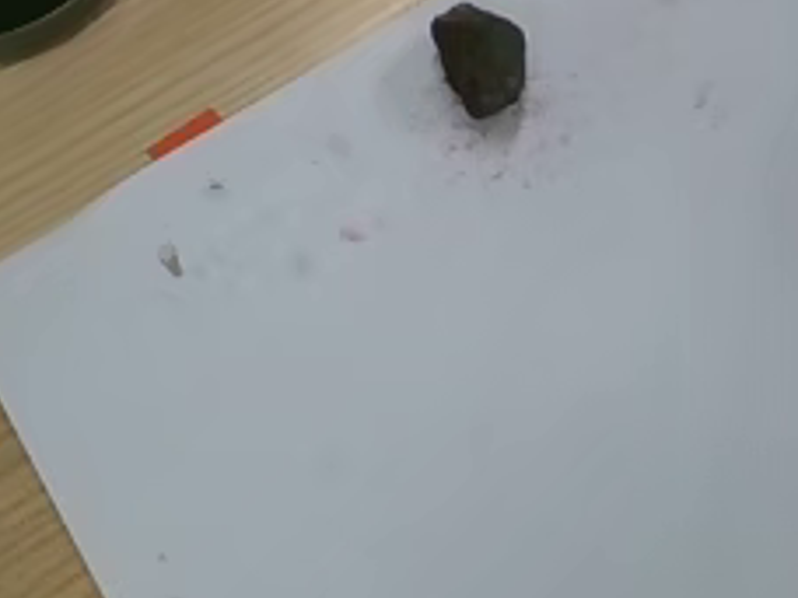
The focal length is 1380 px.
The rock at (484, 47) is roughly 2 centimeters across.
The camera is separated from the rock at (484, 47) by 32 centimeters.
